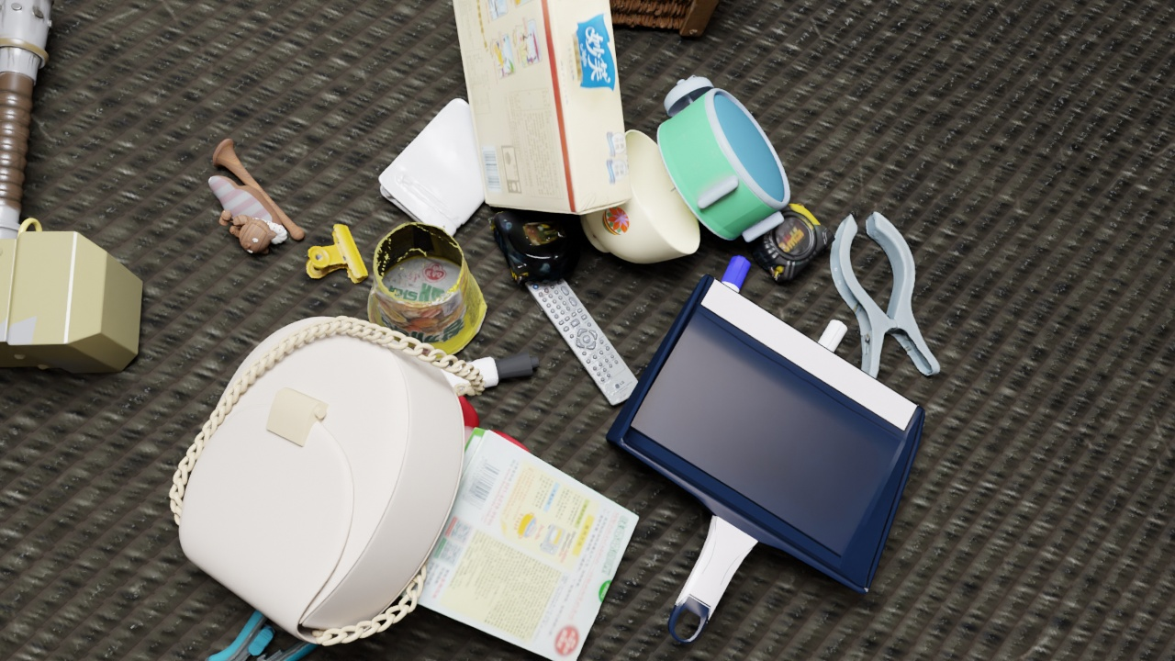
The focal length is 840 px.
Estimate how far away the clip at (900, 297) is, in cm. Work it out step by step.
Opposite edges: (882, 215), (922, 373)
True size ≈ 15.3 cm
Size in pixels = sqrt((922 - 882)^2 + (373 - 215)^2) = 163 px
Depth = focal length * true size / size in pixels = 840 * 15.3 / 163 = 78.8 cm
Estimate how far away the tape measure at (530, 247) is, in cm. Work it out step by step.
Opposite edges: (495, 241), (580, 241)
True size ≈ 7.5 cm
Size in pixels = 580 - 495 = 85 px
Depth = focal length * true size / size in pixels = 840 * 7.5 / 85 = 74.1 cm
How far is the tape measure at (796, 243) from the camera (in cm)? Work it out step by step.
Opposite edges: (816, 217), (763, 269)
True size ≈ 6.9 cm
Size in pixels = sqrt((816 - 763)^2 + (269 - 217)^2) = 74 px
Depth = focal length * true size / size in pixels = 840 * 6.9 / 74 = 78.3 cm
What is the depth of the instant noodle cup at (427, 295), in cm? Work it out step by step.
Opposite edges: (434, 226), (435, 347)
True size ≈ 9.9 cm
Size in pixels = sqrt((435 - 434)^2 + (347 - 226)^2) = 121 px
Depth = focal length * true size / size in pixels = 840 * 9.9 / 121 = 68.7 cm
